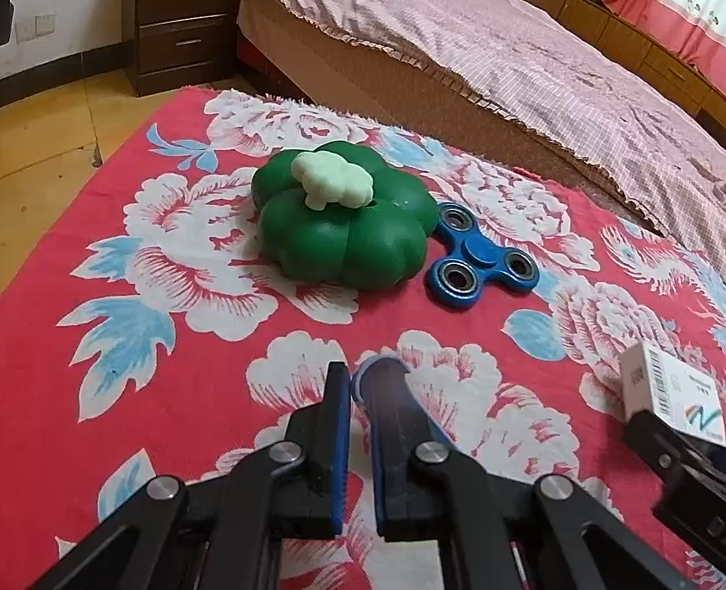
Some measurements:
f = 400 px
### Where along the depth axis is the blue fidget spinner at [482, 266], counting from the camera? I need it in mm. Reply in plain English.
The blue fidget spinner at [482, 266] has a depth from the camera of 203 millimetres.

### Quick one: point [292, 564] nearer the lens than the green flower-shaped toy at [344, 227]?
yes

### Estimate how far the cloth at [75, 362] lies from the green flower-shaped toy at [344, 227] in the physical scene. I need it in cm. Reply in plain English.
The distance separating the green flower-shaped toy at [344, 227] and the cloth at [75, 362] is roughly 12.7 centimetres.

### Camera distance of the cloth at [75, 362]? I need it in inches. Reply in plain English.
In this image, the depth of the cloth at [75, 362] is roughly 5.0 inches.

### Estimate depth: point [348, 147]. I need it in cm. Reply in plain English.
Seen from the camera, point [348, 147] lies at a depth of 20.6 centimetres.

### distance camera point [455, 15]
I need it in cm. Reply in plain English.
Relative to the camera, point [455, 15] sits at a depth of 98.7 centimetres.

